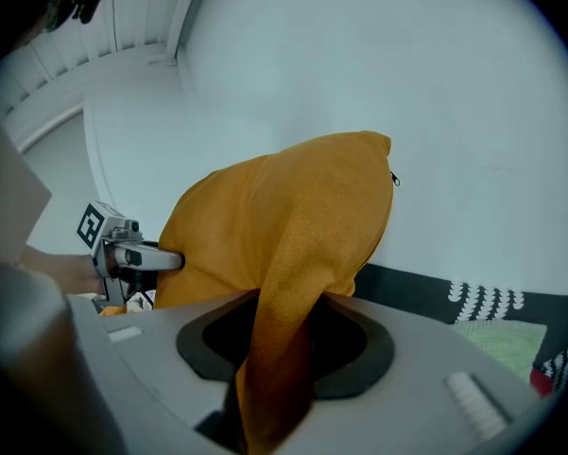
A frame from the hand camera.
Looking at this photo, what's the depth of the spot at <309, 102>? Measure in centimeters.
44.8 centimeters

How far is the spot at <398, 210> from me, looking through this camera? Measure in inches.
16.7 inches

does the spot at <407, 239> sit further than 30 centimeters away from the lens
yes

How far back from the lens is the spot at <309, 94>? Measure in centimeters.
42.7 centimeters

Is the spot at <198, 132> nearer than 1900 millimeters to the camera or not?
yes

